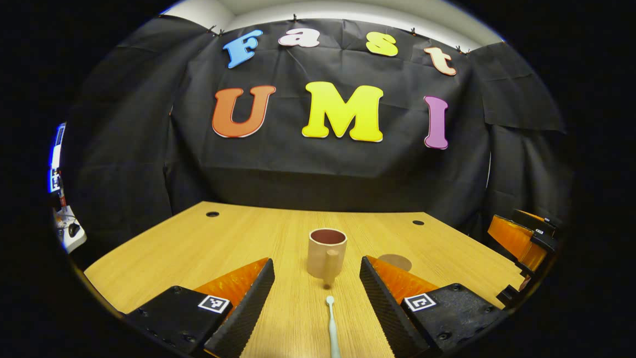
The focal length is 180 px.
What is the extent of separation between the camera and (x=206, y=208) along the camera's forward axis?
23.22 inches

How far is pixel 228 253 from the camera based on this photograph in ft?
1.092

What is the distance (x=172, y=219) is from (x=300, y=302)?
512 mm

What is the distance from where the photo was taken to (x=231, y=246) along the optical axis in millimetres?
365

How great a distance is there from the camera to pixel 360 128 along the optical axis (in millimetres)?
676

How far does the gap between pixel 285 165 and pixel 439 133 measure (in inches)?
28.14

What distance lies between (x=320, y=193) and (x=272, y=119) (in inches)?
15.42

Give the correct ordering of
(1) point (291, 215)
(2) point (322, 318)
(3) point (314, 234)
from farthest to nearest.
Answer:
(1) point (291, 215)
(3) point (314, 234)
(2) point (322, 318)

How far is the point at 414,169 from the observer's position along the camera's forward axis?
691 mm

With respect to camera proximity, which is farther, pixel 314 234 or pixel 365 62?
pixel 365 62

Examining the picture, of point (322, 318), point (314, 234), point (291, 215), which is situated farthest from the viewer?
point (291, 215)

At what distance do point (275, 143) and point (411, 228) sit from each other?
621mm

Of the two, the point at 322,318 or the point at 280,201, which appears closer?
the point at 322,318

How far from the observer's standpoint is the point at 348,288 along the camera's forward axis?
0.852ft

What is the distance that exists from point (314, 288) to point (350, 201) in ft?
1.574

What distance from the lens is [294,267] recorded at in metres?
0.317

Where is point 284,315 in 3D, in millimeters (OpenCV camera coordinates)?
(-51, 231, 186)

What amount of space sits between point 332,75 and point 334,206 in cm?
65.4

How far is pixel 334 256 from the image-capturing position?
0.245m

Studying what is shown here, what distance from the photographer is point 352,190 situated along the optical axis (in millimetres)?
693

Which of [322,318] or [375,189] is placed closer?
[322,318]

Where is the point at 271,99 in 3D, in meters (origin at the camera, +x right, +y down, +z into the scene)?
(-0.196, -0.386, 0.664)

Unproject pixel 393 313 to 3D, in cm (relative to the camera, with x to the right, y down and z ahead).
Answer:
(4.2, 8.3, 6.3)
